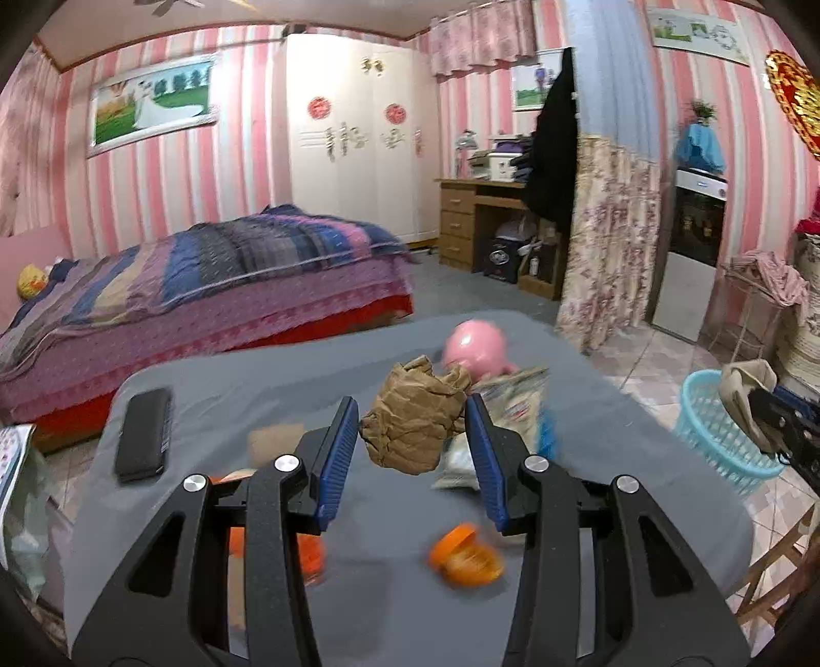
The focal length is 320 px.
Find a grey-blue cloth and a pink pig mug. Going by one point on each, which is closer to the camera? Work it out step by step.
Grey-blue cloth: at (363, 591), depth ≈ 17.2 cm
Pink pig mug: at (476, 344), depth ≈ 36.7 cm
Depths: 17.2 < 36.7
Answer: grey-blue cloth
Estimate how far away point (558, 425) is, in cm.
32.3
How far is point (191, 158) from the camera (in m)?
2.034
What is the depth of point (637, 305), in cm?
141.1
